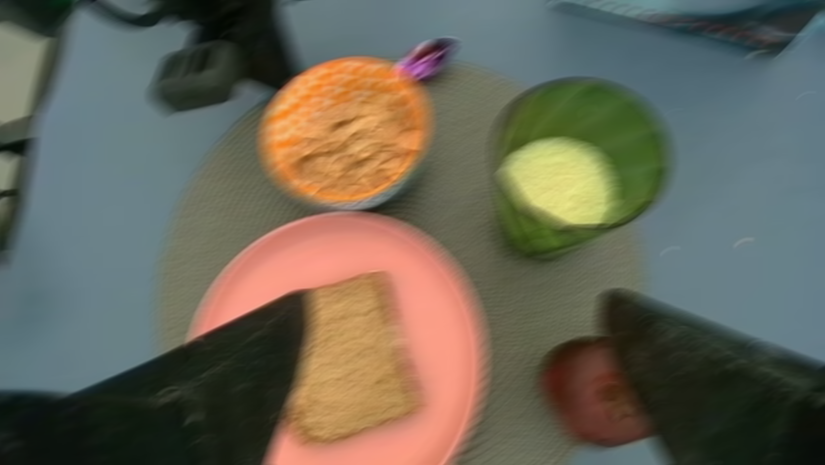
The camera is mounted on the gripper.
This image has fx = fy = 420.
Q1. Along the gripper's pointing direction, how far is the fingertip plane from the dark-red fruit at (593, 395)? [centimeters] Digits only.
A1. 7.7

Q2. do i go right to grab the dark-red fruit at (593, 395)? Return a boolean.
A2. True

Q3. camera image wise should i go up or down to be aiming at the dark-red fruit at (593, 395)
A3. down

